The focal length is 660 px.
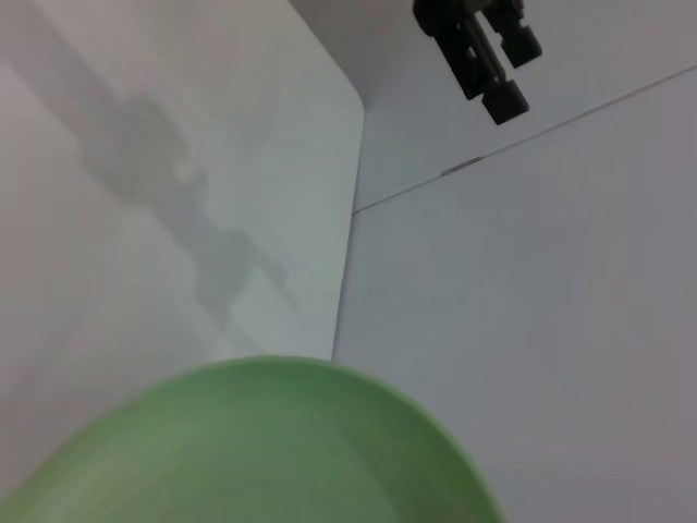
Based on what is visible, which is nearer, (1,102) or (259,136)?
(1,102)

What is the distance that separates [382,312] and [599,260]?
0.675 ft

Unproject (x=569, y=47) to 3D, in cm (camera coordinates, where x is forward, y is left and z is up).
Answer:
(71.1, -22.8, 23.1)

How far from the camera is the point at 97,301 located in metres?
0.430

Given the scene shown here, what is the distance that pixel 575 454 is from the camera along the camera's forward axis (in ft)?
1.453

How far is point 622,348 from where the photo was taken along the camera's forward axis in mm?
469

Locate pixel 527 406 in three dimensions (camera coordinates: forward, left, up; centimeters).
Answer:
(48.5, -12.6, -10.5)

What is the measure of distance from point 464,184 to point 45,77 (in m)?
0.397

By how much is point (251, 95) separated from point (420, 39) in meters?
0.343

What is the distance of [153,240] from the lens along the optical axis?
1.606 ft

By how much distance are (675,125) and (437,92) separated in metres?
0.318

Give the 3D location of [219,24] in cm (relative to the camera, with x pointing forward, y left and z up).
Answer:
(66.0, 13.5, 23.7)

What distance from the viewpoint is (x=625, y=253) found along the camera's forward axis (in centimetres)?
51.5

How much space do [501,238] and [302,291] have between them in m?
0.193

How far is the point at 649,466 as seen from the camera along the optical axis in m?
0.411

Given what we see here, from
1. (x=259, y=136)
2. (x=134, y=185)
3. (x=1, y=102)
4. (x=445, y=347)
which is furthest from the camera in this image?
(x=259, y=136)

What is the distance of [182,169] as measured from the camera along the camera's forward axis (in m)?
0.542

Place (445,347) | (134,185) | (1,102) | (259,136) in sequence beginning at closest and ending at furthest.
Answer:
1. (1,102)
2. (134,185)
3. (445,347)
4. (259,136)

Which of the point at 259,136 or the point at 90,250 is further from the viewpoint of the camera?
the point at 259,136

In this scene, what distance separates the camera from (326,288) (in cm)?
66.9

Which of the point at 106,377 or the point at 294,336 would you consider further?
the point at 294,336

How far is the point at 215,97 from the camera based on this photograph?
61.3 cm

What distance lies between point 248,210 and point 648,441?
0.371m
